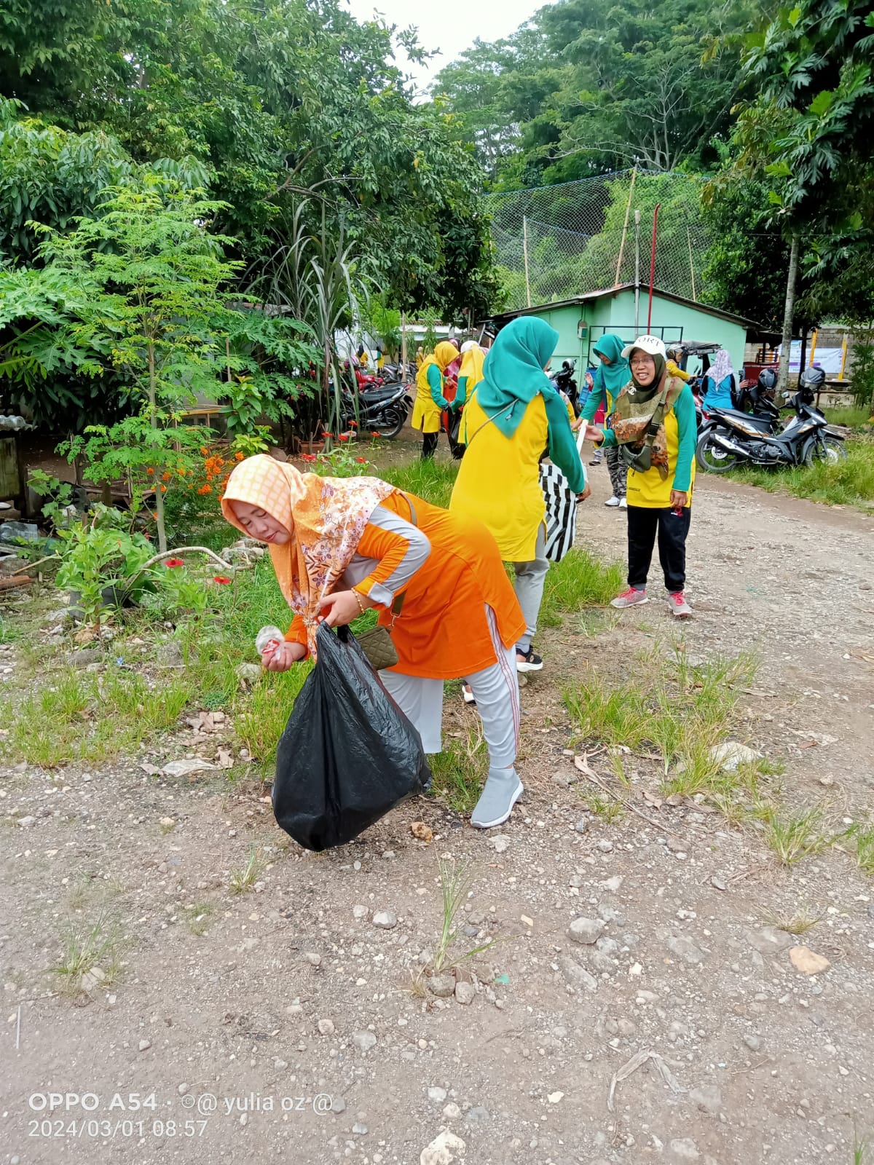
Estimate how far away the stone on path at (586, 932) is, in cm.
216.6
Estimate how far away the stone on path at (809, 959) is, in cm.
208.4
